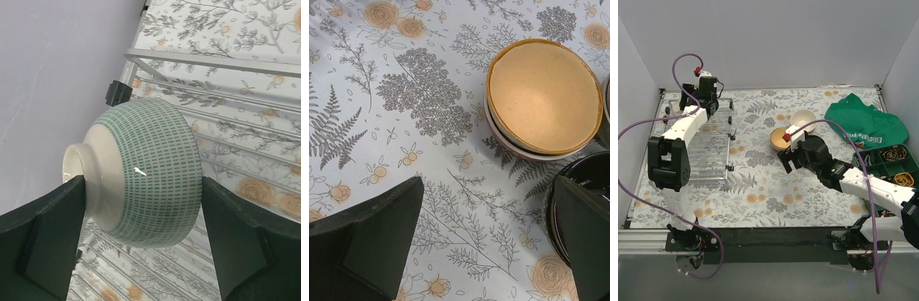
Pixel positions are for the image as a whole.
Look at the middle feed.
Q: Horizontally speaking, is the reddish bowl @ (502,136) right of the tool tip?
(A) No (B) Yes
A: (B)
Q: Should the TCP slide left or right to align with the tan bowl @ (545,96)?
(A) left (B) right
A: (B)
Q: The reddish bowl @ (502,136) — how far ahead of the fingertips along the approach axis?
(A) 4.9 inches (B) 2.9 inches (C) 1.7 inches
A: (B)
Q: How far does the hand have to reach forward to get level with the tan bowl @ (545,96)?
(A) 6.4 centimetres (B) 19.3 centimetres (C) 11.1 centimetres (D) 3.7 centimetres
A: (C)
